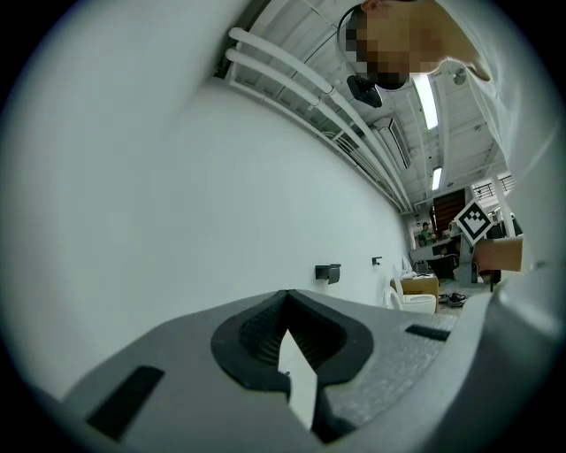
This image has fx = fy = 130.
farther object (the point at (x=175, y=145) | the point at (x=350, y=159))	the point at (x=350, y=159)
real distance the point at (x=350, y=159) to the point at (x=394, y=275)	1.848m
farther item, the point at (x=392, y=255) vs the point at (x=394, y=275)	the point at (x=392, y=255)
